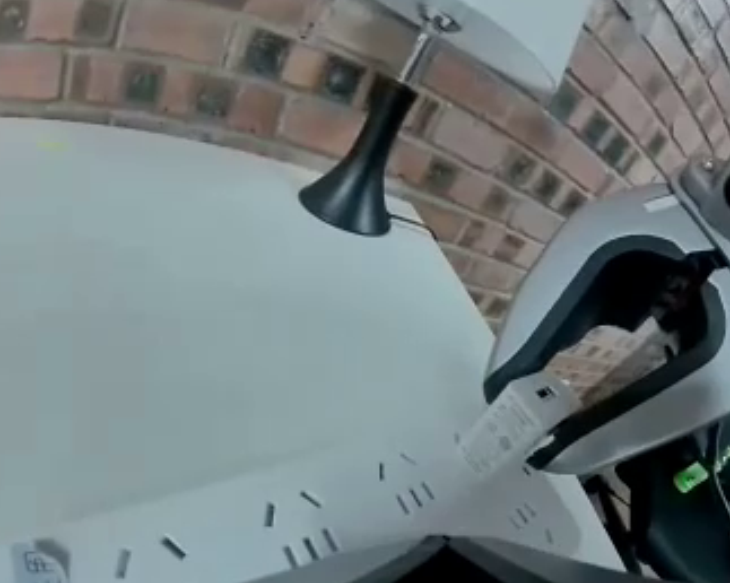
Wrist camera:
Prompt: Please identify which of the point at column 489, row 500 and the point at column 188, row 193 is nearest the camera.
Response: point at column 489, row 500

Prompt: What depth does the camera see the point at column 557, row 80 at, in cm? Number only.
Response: 24.3

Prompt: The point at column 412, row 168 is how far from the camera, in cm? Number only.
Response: 45.2

